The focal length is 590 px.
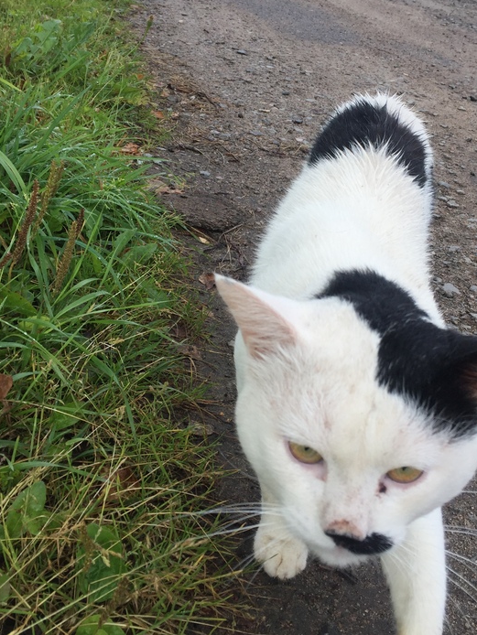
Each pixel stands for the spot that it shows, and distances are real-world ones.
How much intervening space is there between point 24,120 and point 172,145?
4.39 feet

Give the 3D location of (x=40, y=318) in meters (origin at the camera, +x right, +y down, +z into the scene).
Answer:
(-0.53, 0.00, 1.61)

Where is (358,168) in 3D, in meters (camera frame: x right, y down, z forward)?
(0.48, -0.59, 2.28)

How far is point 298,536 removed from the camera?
1360 mm

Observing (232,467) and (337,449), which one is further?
(232,467)

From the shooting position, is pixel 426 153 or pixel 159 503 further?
pixel 426 153

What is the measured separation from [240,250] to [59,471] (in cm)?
155

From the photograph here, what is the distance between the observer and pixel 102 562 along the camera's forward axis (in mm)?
1307

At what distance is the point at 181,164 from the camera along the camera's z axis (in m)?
3.26

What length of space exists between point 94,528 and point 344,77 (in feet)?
15.1

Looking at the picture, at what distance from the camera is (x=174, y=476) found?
66.7 inches

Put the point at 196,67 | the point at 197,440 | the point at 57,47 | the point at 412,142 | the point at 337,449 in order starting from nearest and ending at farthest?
the point at 337,449, the point at 197,440, the point at 412,142, the point at 57,47, the point at 196,67

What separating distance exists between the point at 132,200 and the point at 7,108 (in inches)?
21.8

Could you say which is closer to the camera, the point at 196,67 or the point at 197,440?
the point at 197,440

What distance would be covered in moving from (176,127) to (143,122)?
1.19 ft

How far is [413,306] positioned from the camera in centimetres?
154

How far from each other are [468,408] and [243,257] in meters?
1.61

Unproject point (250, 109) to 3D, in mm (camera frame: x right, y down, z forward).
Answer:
(85, -1505, 4148)

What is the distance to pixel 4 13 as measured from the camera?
11.2ft

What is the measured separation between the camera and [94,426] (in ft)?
5.26

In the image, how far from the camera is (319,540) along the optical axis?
127cm

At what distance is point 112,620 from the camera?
128 cm

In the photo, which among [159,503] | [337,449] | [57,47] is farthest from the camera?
[57,47]
